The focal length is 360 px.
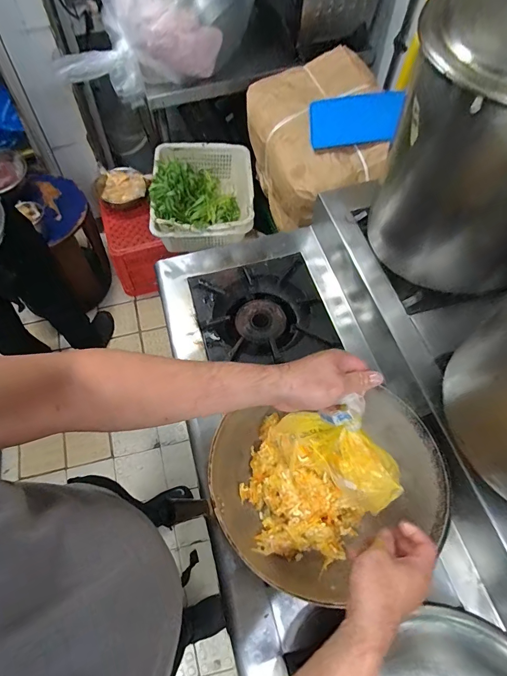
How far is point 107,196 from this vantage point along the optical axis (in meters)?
2.030

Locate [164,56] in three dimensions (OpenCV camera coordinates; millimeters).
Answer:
(-330, -977, 1390)

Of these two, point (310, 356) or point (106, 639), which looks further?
point (310, 356)

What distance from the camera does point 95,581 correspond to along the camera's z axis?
271 mm

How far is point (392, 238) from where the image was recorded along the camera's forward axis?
0.854 m

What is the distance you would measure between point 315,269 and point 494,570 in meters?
0.756

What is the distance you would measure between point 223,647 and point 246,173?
183.1 centimetres

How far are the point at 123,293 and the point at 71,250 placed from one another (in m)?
0.469

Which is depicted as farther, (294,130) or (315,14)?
(315,14)

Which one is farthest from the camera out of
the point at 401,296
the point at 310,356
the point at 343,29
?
the point at 343,29

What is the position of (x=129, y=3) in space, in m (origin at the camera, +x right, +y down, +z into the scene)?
(-0.452, -1.155, 1.388)

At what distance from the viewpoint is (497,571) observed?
25.93 inches

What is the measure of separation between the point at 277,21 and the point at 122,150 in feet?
4.174

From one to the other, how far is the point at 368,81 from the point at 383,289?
87.7 centimetres

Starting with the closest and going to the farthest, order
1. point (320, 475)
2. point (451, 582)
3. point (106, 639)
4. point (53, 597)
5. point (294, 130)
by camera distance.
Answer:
point (53, 597)
point (106, 639)
point (320, 475)
point (451, 582)
point (294, 130)

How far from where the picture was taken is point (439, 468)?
0.628 metres

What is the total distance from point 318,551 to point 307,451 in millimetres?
185

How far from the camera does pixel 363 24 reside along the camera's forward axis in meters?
1.559

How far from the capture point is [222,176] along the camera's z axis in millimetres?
1601

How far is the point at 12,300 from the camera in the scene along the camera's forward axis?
1129mm

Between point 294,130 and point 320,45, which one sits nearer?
point 294,130

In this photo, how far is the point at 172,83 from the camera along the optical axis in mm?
1458

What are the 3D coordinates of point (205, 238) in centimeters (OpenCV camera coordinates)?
(-18.3, -33.8, 132.0)
